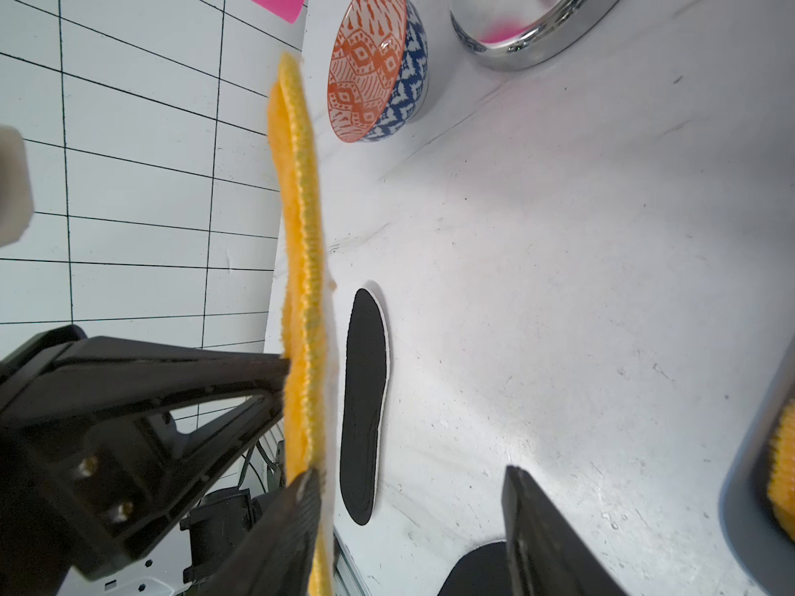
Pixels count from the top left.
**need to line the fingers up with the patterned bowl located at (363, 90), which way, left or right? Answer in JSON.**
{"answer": "left"}

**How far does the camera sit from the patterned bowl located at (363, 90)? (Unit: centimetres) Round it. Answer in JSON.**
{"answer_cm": 31}

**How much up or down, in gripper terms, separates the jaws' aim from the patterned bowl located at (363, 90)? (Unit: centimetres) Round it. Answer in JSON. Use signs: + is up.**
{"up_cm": 11}

